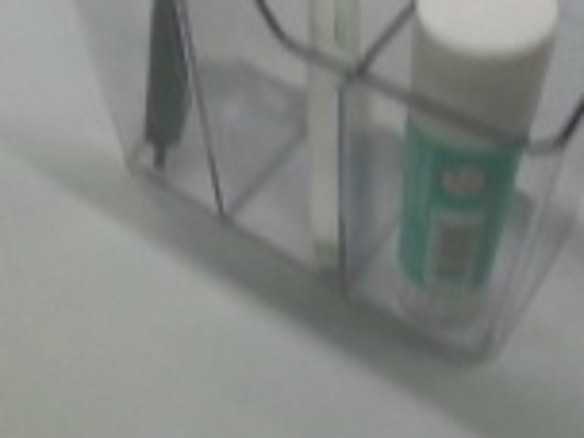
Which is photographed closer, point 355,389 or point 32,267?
point 355,389

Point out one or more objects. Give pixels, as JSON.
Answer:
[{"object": "clear plastic divided holder", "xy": [516, 78]}]

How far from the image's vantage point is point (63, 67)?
0.953 feet

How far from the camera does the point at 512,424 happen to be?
210 mm

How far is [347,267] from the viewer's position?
0.221 m

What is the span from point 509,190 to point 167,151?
0.107m

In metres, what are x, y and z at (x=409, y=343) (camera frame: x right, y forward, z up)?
(0.030, 0.223, -0.032)

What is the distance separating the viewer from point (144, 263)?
24.1 centimetres

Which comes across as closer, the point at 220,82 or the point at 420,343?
the point at 220,82

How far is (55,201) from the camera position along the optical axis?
0.256m

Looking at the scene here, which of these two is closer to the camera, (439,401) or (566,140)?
(566,140)

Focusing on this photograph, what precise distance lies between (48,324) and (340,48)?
11.0 cm

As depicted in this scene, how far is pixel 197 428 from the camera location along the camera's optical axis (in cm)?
21.2

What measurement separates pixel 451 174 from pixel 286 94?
0.129 ft

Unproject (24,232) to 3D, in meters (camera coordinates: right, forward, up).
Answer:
(-0.080, 0.249, -0.004)

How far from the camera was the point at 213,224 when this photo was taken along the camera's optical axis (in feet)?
0.812

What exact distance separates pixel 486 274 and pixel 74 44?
18.2 cm

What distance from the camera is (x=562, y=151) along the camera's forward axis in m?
0.150
